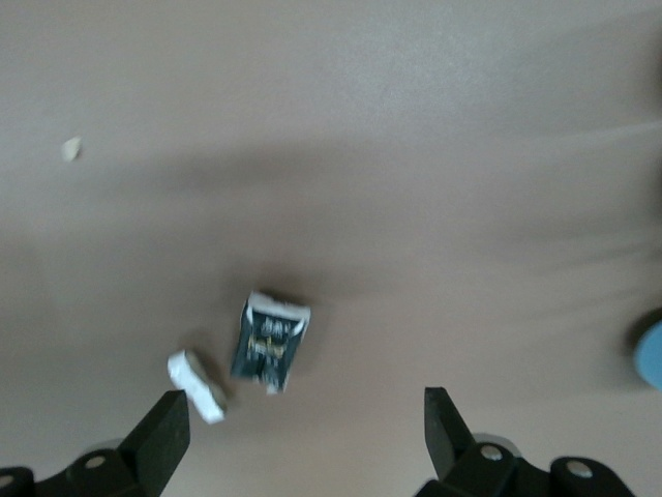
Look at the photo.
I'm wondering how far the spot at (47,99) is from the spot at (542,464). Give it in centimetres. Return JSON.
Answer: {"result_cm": 55.5}
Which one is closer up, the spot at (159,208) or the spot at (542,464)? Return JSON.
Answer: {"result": "spot at (159,208)"}
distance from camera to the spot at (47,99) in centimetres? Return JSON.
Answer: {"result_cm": 30.1}
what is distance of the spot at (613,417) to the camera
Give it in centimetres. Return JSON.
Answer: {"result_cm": 38.5}
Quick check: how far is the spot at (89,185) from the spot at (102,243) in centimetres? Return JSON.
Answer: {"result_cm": 4.9}
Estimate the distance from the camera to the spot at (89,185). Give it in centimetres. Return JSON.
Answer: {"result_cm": 32.2}
